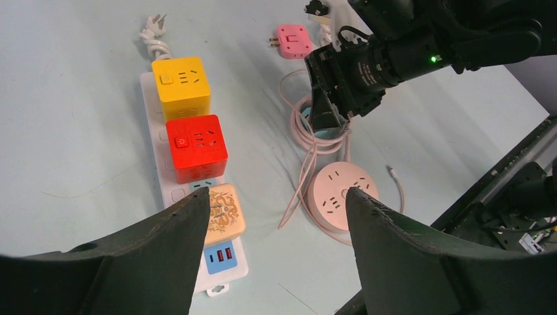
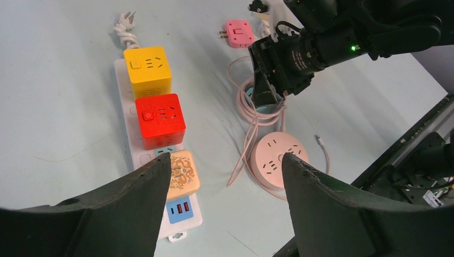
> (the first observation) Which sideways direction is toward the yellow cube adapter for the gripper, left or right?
left
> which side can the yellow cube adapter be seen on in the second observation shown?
left
